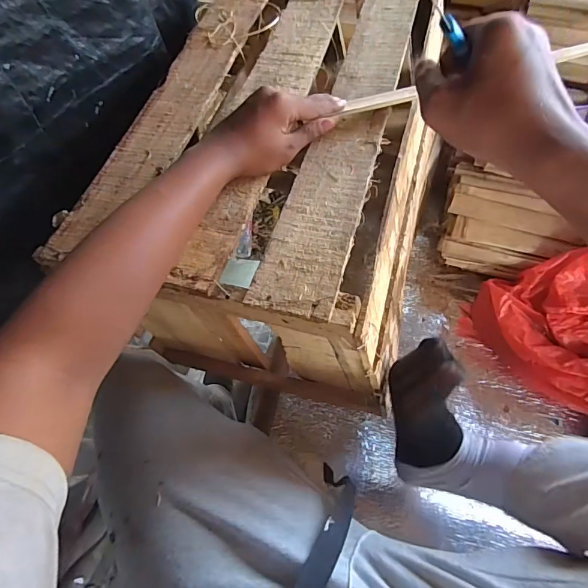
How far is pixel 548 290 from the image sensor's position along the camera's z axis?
2.117 ft

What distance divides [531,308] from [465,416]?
19.7 centimetres

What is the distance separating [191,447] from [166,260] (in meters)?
0.254

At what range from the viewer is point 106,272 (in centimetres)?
31.3

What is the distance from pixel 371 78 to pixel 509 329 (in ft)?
1.392

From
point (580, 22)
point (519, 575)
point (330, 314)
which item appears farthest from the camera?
point (580, 22)

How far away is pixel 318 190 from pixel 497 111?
21.0cm

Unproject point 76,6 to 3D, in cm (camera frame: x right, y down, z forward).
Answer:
(-27.5, -36.4, 51.3)

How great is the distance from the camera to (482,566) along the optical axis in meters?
0.408

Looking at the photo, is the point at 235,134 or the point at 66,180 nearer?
the point at 235,134

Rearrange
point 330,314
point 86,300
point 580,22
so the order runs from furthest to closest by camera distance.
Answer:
point 580,22
point 330,314
point 86,300

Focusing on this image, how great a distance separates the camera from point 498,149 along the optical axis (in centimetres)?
24.3

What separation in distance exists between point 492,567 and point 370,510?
206 mm

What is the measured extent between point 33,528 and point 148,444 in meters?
0.298

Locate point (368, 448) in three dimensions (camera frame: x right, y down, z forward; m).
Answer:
(0.112, 0.228, 0.639)

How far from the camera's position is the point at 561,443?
456 mm

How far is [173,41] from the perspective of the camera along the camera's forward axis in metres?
0.699

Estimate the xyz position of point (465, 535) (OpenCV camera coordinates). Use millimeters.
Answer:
(226, 314, 566)

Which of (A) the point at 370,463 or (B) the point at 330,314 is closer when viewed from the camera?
(B) the point at 330,314

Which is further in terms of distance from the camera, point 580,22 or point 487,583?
point 580,22

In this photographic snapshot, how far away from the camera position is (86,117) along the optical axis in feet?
1.959

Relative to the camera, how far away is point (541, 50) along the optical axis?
0.791 feet

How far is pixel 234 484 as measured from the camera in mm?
480
